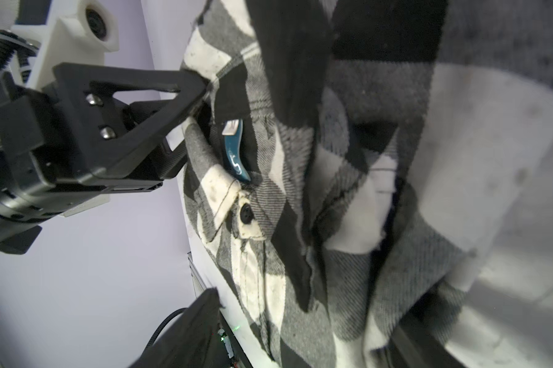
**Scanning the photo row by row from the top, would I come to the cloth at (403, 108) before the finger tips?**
Yes.

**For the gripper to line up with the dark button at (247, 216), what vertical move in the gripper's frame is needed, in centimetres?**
1.2 centimeters up.

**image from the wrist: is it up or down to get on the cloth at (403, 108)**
Up.

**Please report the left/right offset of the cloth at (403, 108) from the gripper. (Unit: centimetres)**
3.8 centimeters right.

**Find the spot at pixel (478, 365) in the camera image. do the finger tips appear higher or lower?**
Higher.

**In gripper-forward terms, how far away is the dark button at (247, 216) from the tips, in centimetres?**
4.2 centimeters.

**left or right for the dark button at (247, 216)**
Left.

